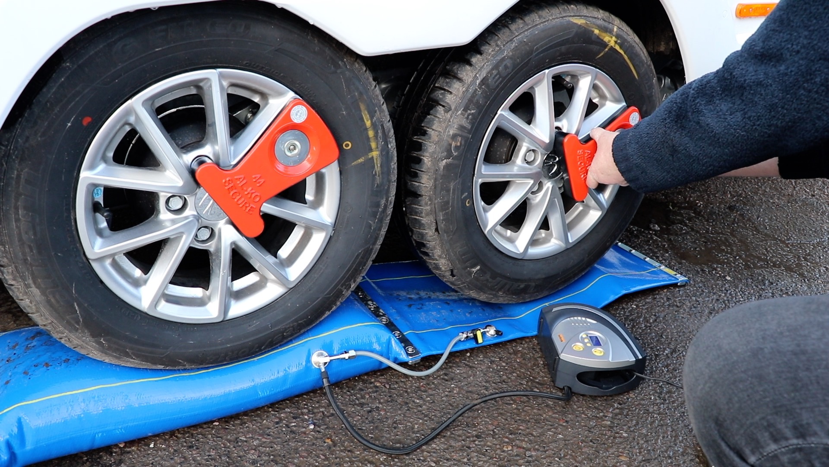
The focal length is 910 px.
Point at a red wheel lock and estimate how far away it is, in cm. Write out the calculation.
Position in the image: (270, 165)
Opposite edges: (220, 207), (321, 122)
Size in pixels = √((321 - 220)² + (207 - 122)²) = 132 px
Physical size ≈ 19.0 cm
Distance from the camera = focal length · physical size / size in pixels = 910 · 19.0 / 132 = 131.0 cm
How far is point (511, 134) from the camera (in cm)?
149.0
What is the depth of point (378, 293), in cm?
160.6
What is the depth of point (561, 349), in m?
1.431
